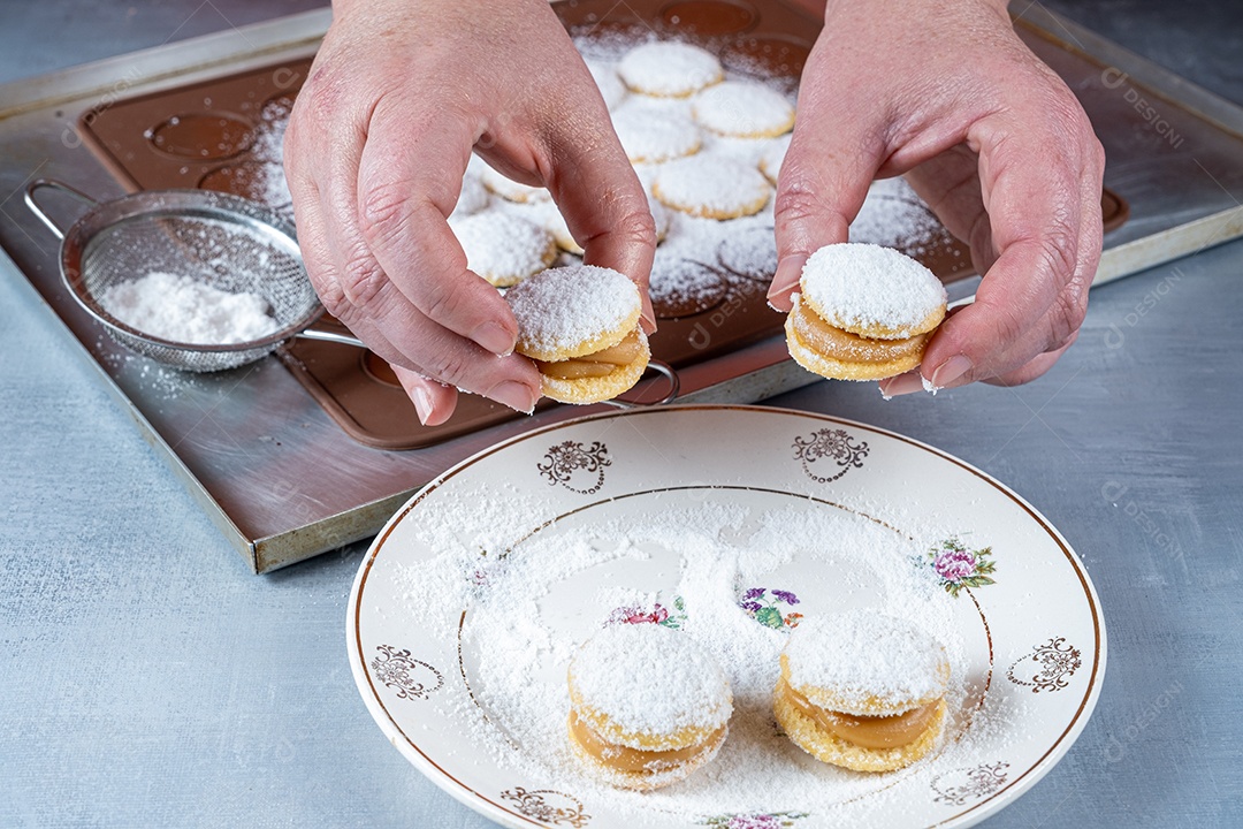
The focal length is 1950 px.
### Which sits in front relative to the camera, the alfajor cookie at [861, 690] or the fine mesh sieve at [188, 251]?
alfajor cookie

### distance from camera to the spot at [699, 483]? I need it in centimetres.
59.5

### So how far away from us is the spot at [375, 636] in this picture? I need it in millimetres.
528

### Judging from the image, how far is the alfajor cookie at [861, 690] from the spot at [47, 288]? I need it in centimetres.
34.2

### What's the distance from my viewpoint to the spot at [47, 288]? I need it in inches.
27.0

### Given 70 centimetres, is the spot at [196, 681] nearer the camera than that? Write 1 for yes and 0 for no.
1

